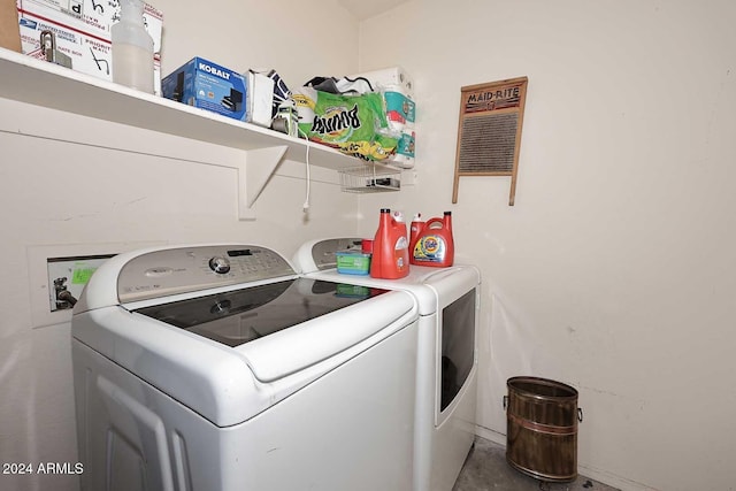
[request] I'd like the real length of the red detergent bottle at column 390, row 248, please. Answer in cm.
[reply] 24.0 cm
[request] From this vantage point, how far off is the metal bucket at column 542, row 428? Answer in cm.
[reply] 149.0 cm
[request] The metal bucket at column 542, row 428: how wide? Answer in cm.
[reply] 31.2 cm
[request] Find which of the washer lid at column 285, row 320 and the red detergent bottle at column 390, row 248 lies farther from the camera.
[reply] the red detergent bottle
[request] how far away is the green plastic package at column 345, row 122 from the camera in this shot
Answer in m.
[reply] 1.541 m
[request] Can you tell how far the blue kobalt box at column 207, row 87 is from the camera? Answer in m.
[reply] 1.093 m
